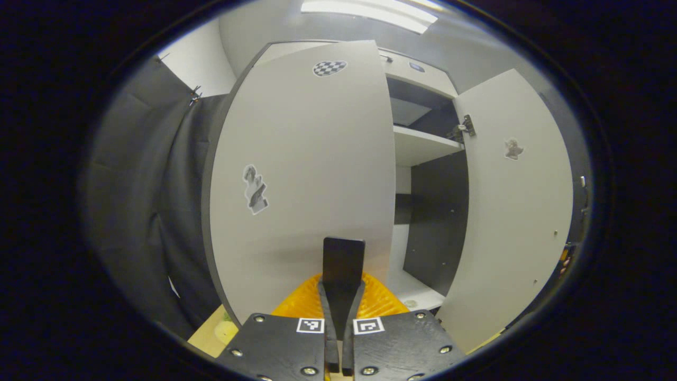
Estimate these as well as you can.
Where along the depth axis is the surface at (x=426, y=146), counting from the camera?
The camera is 332 millimeters from the surface at (x=426, y=146).
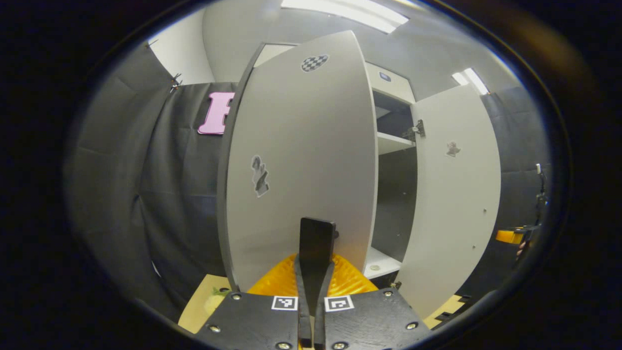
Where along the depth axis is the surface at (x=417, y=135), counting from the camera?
The camera is 371 millimeters from the surface at (x=417, y=135).
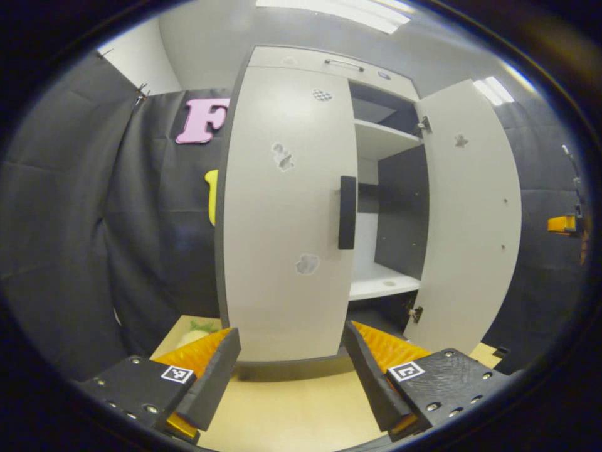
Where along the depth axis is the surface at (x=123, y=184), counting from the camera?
The camera is 645 millimeters from the surface at (x=123, y=184).
